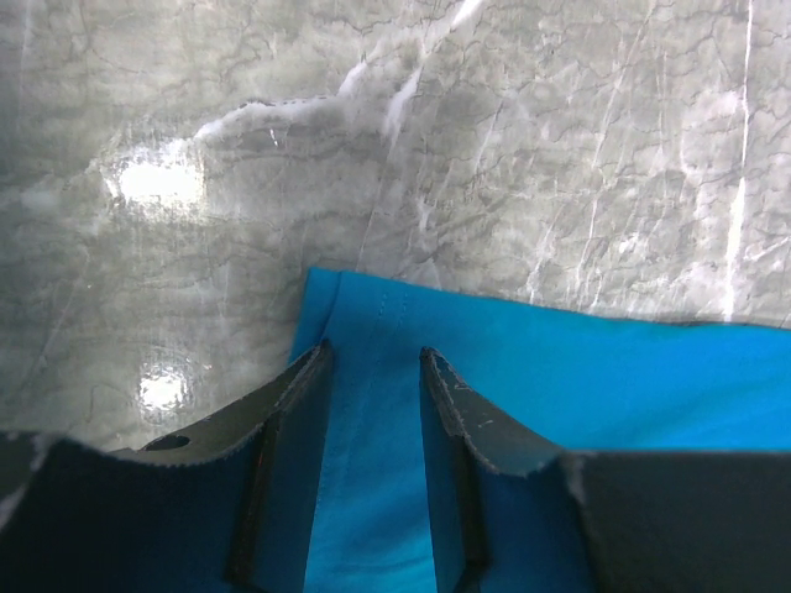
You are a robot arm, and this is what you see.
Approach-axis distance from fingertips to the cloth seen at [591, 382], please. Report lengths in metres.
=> 0.011
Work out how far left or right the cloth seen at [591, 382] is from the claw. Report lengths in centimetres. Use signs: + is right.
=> +8.0
